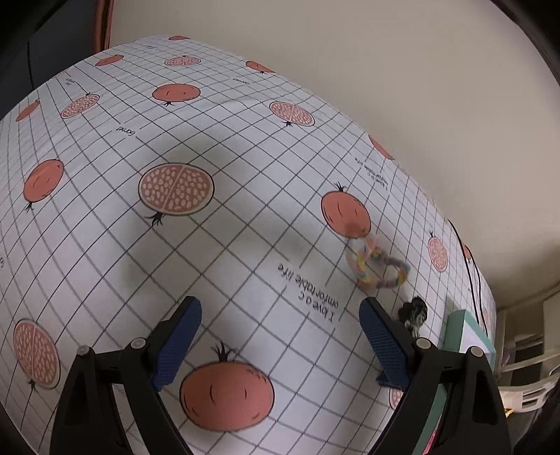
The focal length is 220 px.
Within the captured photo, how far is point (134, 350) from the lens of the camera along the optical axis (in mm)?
61

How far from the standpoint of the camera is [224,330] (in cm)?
14.4

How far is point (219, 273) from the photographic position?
0.160m

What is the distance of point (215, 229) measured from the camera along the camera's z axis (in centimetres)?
17.3

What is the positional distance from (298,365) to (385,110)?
1.372ft

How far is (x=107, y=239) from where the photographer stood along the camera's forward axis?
135 mm

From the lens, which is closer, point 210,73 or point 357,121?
point 210,73

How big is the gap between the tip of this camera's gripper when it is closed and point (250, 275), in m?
0.044

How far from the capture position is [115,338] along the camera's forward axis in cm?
11.0

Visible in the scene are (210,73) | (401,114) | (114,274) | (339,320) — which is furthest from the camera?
(401,114)

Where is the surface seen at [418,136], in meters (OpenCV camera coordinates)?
(0.262, -0.195, 0.305)

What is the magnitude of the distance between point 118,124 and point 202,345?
0.858 ft

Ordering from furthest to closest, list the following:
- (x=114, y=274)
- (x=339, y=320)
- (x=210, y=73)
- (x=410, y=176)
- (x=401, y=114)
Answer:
(x=410, y=176) > (x=401, y=114) > (x=210, y=73) > (x=339, y=320) > (x=114, y=274)

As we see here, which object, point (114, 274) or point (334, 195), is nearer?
point (114, 274)

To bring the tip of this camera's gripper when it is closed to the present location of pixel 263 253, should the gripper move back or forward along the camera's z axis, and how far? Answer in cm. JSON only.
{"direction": "forward", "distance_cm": 4.9}

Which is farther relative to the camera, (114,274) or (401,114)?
(401,114)

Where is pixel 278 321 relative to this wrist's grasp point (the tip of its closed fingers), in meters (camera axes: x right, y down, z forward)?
(0.000, 0.029, 0.030)

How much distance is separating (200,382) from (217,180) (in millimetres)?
173

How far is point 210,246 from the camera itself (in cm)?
16.6

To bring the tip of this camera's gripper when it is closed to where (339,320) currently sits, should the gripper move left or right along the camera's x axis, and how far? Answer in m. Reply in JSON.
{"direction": "right", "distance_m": 0.054}

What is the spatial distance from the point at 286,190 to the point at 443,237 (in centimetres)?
31.2

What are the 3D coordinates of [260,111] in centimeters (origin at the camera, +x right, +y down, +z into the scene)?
(-2.6, -18.0, 26.1)

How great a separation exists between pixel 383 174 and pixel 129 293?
0.353 metres

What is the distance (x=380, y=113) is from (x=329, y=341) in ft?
1.274

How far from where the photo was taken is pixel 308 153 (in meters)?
0.255

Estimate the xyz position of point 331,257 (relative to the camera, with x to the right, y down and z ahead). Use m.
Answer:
(0.051, 0.017, 0.202)

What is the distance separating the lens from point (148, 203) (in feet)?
0.524
